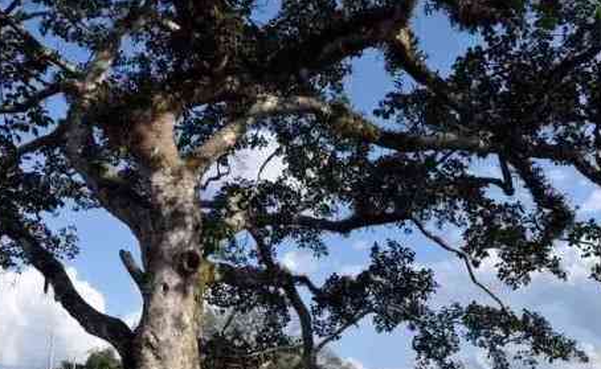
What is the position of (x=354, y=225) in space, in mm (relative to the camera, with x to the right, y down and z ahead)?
(895, 687, 12651)

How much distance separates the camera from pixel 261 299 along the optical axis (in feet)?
45.0

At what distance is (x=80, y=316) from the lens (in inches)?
387

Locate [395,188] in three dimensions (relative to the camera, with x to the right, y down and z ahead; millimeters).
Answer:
(1620, 70, 12995)

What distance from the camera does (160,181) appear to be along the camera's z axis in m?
9.76

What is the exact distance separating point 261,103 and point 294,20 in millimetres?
2343

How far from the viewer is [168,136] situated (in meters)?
10.4

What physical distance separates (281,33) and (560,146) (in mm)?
4747

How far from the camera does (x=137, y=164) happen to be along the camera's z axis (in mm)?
10265

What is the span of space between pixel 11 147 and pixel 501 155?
7.82 meters

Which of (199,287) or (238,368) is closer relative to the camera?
(199,287)

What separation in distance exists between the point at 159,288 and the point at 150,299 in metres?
0.17

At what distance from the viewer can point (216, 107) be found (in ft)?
44.7

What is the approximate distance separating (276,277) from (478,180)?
3.89 meters

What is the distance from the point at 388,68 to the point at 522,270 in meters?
4.11

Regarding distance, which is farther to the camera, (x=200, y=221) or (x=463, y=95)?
(x=463, y=95)

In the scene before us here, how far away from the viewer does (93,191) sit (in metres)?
10.4

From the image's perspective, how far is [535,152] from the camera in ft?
39.1

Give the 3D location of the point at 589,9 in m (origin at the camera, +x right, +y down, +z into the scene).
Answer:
(4.31, -2.60, 11.44)

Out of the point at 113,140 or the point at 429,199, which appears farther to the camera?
the point at 429,199

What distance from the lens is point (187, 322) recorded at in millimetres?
8924
